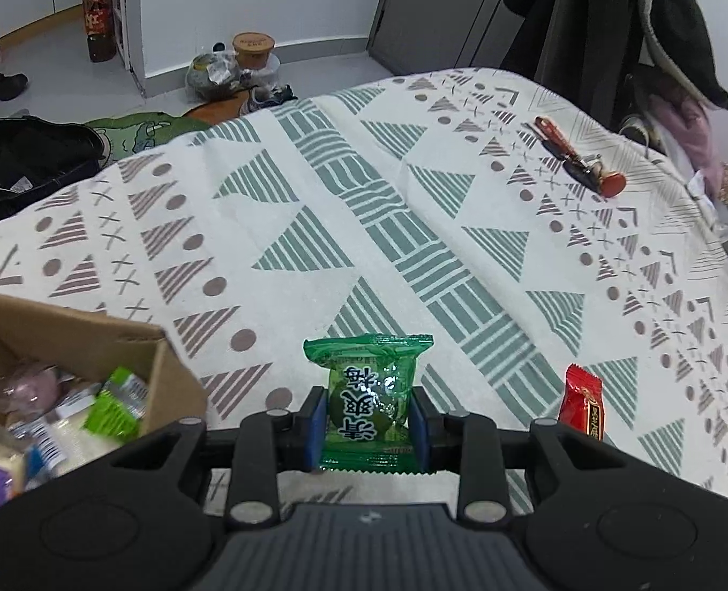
Measured from the camera, the patterned tablecloth located at (x=319, y=222) is 32 cm away.
When the red fob located at (x=612, y=184) and the cardboard box located at (x=51, y=334) are compared by camera distance, the farther is the red fob.
From the viewpoint of this photo, the red candy located at (x=583, y=401) is 17 cm away.
The estimated depth of the point at (x=605, y=559) from the camera is 4 cm.
The camera depth at the green snack packet located at (x=370, y=399) is 14 cm.
The picture puts the point at (x=121, y=340) at a depth of 15 cm.
The range from the camera to the point at (x=86, y=235) is 27 cm.
Measured in 3D, the distance from the green snack packet located at (x=370, y=399) to the cardboard box located at (x=51, y=334) is 16 cm.
